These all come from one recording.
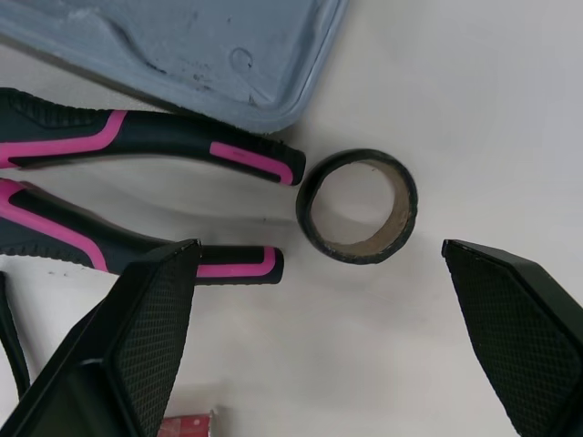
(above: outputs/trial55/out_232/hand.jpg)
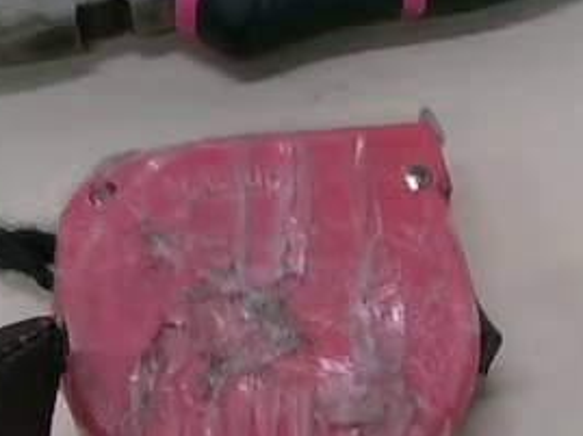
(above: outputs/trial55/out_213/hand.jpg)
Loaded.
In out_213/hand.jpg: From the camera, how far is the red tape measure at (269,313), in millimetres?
About 114 mm.
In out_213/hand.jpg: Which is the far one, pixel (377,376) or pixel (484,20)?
Pixel (484,20).
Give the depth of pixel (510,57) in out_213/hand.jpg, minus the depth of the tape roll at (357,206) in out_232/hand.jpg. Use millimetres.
26 mm.
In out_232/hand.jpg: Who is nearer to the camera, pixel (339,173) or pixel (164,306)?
Pixel (164,306).
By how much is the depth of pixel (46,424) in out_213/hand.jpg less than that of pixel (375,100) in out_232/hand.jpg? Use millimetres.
33 mm.
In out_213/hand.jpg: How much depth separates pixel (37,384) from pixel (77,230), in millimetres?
About 29 mm.
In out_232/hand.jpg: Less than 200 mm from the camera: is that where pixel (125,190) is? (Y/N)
Y.
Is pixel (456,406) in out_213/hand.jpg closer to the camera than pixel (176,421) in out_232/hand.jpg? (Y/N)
Y.
